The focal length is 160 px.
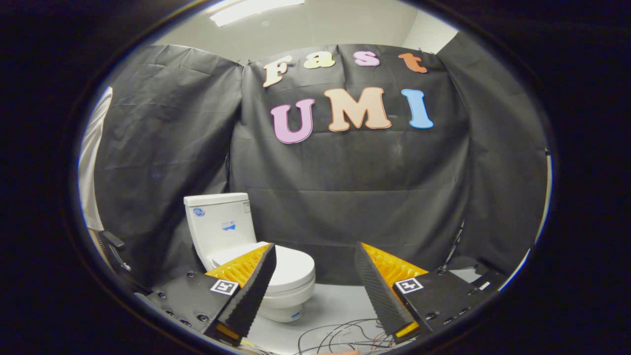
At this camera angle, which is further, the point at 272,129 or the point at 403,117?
the point at 272,129

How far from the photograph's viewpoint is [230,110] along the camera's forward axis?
910mm

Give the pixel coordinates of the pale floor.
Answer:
[335, 305]

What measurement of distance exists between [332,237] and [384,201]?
372 millimetres

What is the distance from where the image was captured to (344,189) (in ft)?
2.778

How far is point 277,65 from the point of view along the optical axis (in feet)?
2.809

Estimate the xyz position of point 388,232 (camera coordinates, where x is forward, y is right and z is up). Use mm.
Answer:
(798, 385, -307)

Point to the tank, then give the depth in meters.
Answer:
(219,224), 0.644 meters

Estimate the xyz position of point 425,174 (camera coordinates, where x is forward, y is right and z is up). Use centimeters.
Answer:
(73.6, 57.3, 5.8)

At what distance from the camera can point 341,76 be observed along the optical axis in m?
0.751

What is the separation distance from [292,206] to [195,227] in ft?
1.811

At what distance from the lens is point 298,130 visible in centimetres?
88.1

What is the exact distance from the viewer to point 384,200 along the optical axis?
0.801 meters

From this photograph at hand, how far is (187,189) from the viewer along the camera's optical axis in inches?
27.69

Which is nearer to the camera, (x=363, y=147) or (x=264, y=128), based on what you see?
(x=363, y=147)

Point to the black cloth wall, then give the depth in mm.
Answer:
(355, 197), 835 mm

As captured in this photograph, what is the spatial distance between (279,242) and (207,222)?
502 millimetres

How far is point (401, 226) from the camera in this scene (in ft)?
2.559

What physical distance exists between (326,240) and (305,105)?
91.8 centimetres
